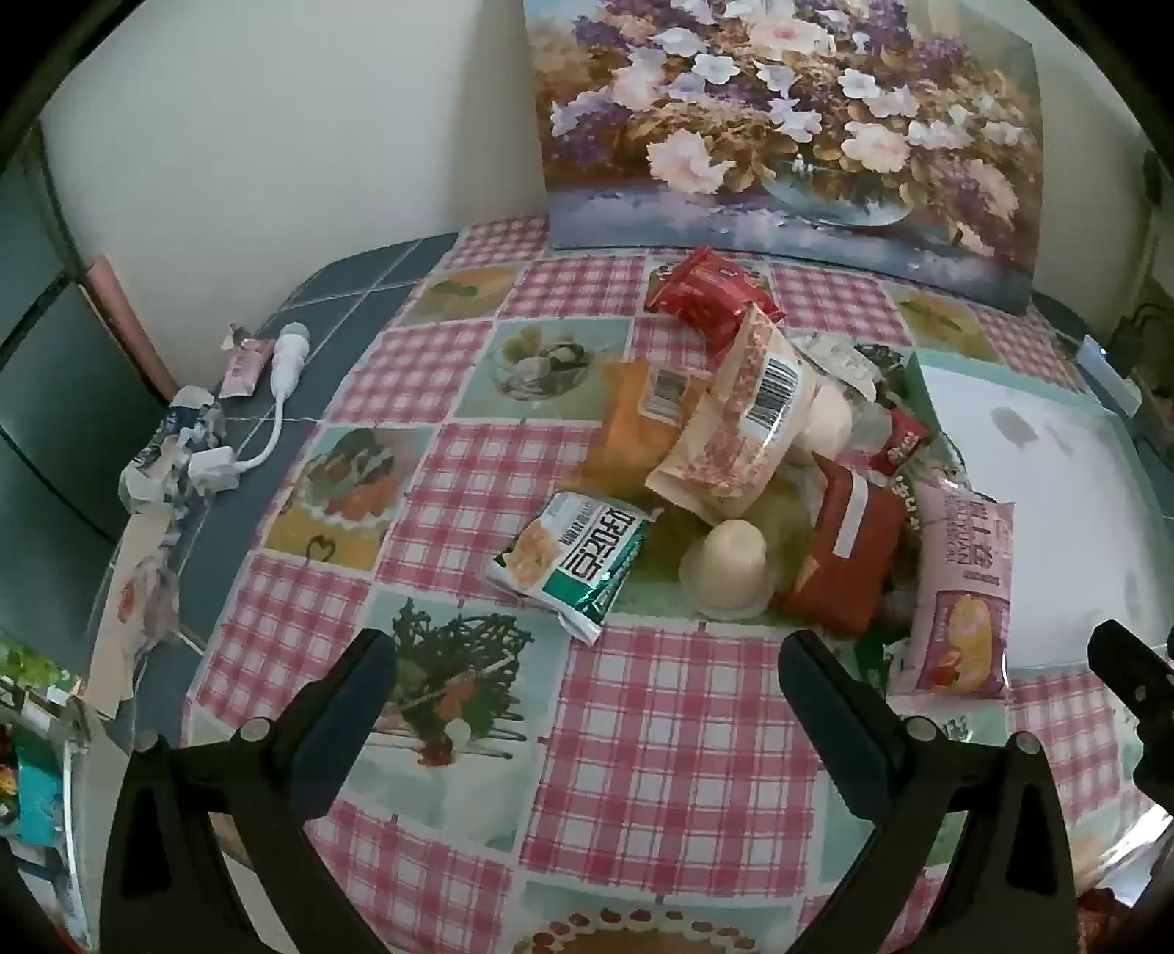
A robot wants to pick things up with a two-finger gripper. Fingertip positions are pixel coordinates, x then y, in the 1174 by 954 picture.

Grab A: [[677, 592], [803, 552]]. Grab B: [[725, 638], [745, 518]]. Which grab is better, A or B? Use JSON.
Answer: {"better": "B", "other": "blocked"}

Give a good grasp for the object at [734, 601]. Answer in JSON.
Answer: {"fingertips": [[673, 557], [781, 591]]}

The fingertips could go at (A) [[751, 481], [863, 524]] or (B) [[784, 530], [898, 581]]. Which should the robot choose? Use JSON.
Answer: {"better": "B", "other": "finger_hits_object"}

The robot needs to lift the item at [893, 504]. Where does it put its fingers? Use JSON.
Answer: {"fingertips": [[786, 533], [898, 578]]}

